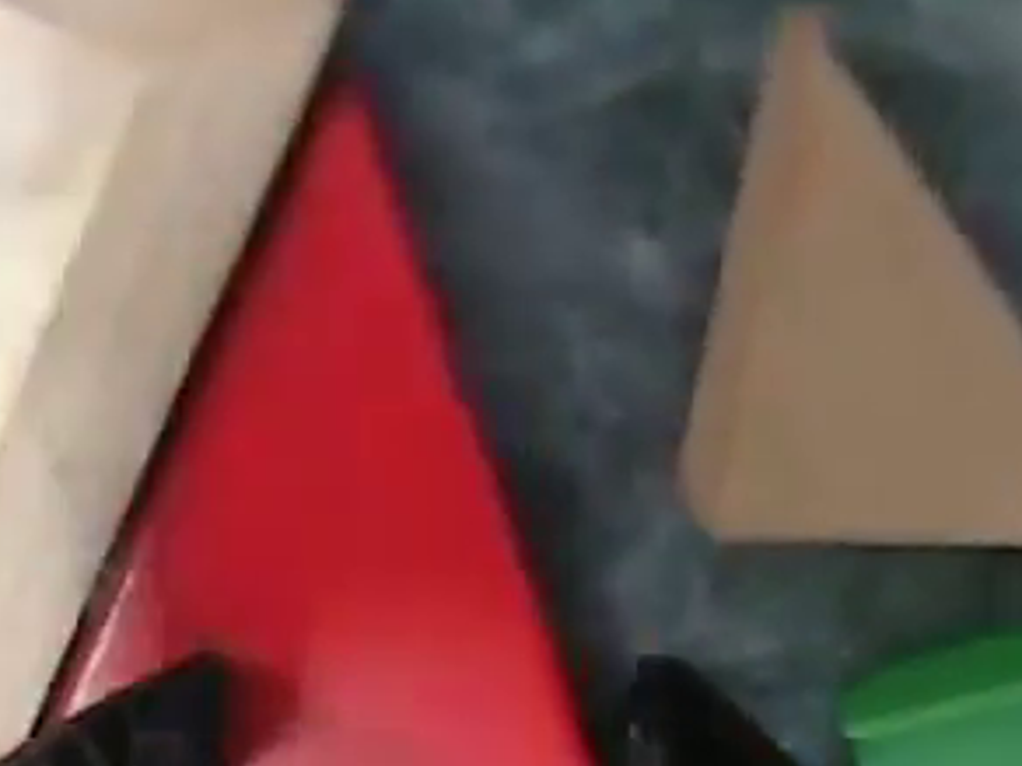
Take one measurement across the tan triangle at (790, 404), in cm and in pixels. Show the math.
True span ≈ 2.4 cm
Edges: (681, 478), (988, 271)
Apparent span = √((988 - 681)² + (478 - 271)²) = 370 px
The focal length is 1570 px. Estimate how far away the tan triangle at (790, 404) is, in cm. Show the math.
Depth = focal length × true span / apparent span = 1570 × 2.4 / 370 = 10.2 cm
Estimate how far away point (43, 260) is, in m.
0.106
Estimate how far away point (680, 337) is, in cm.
10.6
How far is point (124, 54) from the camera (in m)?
0.099
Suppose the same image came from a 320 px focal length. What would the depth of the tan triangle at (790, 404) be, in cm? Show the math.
Depth = focal length × true span / apparent span = 320 × 2.4 / 370 = 2.1 cm
